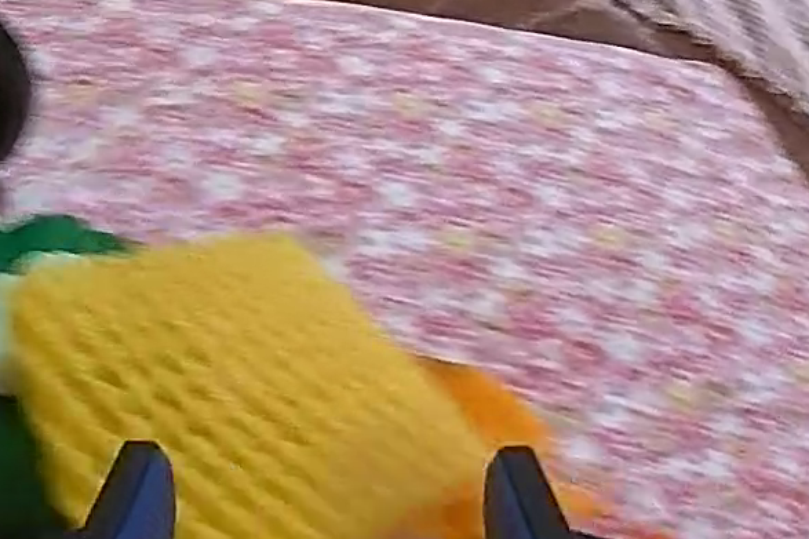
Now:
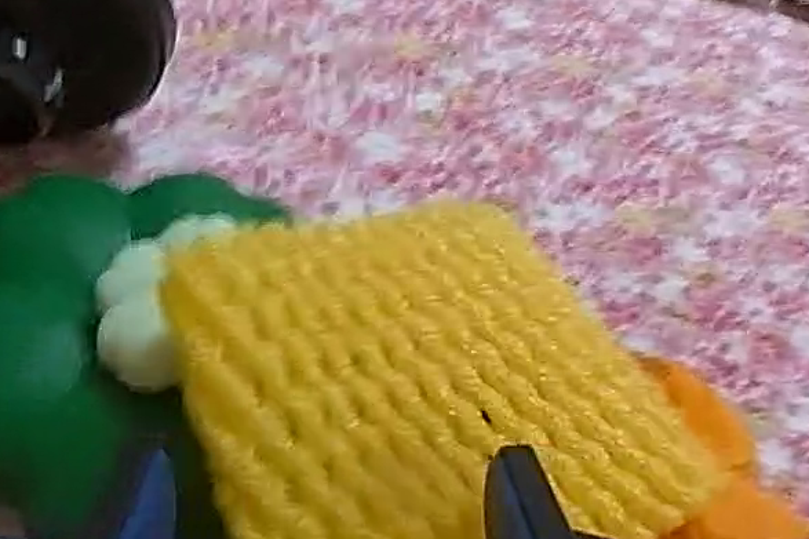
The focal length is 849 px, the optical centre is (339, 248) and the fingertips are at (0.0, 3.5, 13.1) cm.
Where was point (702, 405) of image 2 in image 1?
[496, 405]
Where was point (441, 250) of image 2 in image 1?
[246, 275]
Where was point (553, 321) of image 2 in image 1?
[341, 333]
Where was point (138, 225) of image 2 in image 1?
[1, 260]
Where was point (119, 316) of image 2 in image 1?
out of view
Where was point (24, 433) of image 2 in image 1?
out of view
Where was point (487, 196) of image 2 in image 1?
[316, 227]
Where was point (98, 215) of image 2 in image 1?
out of view
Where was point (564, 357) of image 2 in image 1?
[349, 363]
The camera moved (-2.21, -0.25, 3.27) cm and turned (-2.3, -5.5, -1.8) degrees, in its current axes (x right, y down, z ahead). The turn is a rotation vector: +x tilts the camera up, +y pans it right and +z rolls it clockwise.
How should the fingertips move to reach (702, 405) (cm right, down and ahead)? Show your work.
Match in image 1: (496, 405)
Lens distortion: too large to triangulate
Depth ≈ 17.4 cm
Right of the camera ≈ 8.1 cm
Down from the camera ≈ 3.5 cm
From the fingertips = (right, down, depth) - fingertips = (8.1, 3.5, 17.4) - (0.0, 3.5, 13.1) = (8.1, 0.0, 4.3) cm
Would the fingertips close on that exact spot? no
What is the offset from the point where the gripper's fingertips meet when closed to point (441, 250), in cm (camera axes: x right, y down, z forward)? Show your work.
Match in image 1: (246, 275)
Lens distortion: small
With the camera's turn undone = (246, 275) rotated by (2.3, 5.5, 1.8) degrees = (328, 239)
Parallax in x = 328 - 441 = -113 px
Pixels from centre = 328 - 339 = -11 px
Depth = (focal length × move right - pixels from centre × move ahead) / parallax = (849 × (-2.21) - (-11) × 3.27) / (-113) = (-1876.29 - (-35.97)) / (-113) = -1840.32 / (-113) = 16.3 cm
Right of the camera = (x - centre x) × depth / focal length = (441 - 339) × 16.3 / 849 = 2.0 cm
Down from the camera = (y - centre y) × depth / focal length = (250 - 248) × 16.3 / 849 = 0.0 cm
From the fingertips = (right, down, depth) - fingertips = (2.0, 0.0, 16.3) - (0.0, 3.5, 13.1) = (2.0, -3.5, 3.2) cm
Would the fingertips close on that exact spot? no
